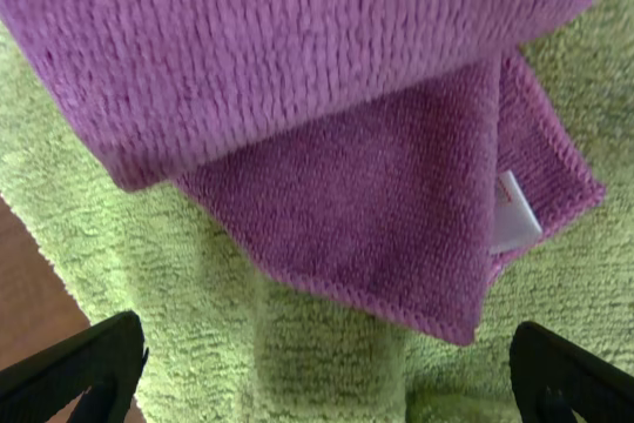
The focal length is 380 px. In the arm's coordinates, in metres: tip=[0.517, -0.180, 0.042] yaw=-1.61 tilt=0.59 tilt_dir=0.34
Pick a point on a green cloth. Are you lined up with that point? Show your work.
Green cloth: at (267, 356)
Where the gripper would land: (326, 347)
Offset right in the picture ≈ -0.016 m
Offset up in the picture ≈ -0.004 m
Picture right, in the arm's axes = (cos(yaw), sin(yaw)) = (cos(-1.61), sin(-1.61)) = (-0.039, -0.999)
Picture up, in the arm's axes = (-sin(yaw), cos(yaw)) = (0.999, -0.039)
Move = offset right · picture right + offset up · picture up = -0.016 · (-0.039, -0.999) + (-0.004) · (0.999, -0.039) = (-0.003, 0.016) m
New position = tip + move = (0.517, -0.180) + (-0.003, 0.016) = (0.514, -0.164) m
Length of the move = √((-0.003)² + 0.016²) = 0.016 m
Lined up (within 0.02 m)? 0.016 < 0.02, so yes
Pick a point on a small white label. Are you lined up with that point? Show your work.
Small white label: at (518, 230)
Where the gripper would land: (326, 347)
Offset right in the picture ≈ 0.048 m
Offset up in the picture ≈ 0.030 m
Picture right, in the arm's axes = (cos(yaw), sin(yaw)) = (cos(-1.61), sin(-1.61)) = (-0.039, -0.999)
Picture up, in the arm's axes = (-sin(yaw), cos(yaw)) = (0.999, -0.039)
Move = offset right · picture right + offset up · picture up = 0.048 · (-0.039, -0.999) + 0.030 · (0.999, -0.039) = (0.028, -0.049) m
New position = tip + move = (0.517, -0.180) + (0.028, -0.049) = (0.545, -0.229) m
Length of the move = √(0.028² + (-0.049)²) = 0.056 m
Lined up (within 0.02 m)? 0.056 ≥ 0.02, so no
